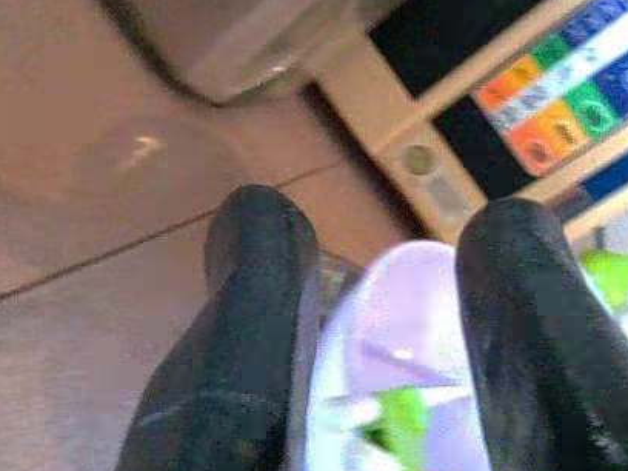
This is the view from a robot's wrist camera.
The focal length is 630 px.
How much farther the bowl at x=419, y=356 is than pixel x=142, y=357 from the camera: 50mm.
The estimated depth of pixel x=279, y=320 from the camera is 69mm.
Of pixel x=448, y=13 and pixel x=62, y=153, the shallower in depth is pixel x=62, y=153.
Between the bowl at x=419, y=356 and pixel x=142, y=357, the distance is 107mm.
